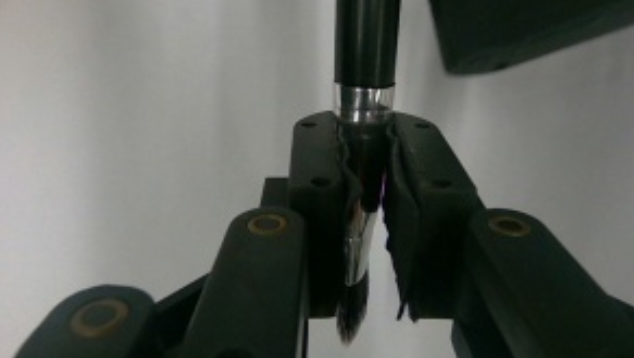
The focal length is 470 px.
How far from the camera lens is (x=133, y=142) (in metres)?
0.158

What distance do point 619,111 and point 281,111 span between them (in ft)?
0.350

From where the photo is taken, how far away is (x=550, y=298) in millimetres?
60

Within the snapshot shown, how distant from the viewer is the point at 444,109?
148 mm

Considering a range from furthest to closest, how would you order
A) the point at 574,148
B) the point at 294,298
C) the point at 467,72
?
the point at 574,148
the point at 467,72
the point at 294,298

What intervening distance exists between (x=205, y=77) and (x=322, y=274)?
91 mm

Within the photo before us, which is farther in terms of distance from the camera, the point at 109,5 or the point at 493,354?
the point at 109,5

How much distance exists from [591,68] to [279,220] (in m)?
0.119

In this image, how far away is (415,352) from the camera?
16.7 cm

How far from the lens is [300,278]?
2.57 inches

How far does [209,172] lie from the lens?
15.8cm

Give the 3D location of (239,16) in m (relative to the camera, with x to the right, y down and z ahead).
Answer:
(-0.024, -0.051, 0.147)

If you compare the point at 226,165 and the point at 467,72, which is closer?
the point at 467,72

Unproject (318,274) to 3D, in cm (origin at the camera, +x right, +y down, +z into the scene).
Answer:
(0.0, 1.7, 8.5)

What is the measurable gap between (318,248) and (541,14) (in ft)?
0.214

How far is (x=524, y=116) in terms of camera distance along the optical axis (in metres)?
0.147

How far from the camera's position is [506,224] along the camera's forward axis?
76 millimetres

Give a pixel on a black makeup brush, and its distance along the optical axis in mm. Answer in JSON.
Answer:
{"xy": [370, 1], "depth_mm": 79}
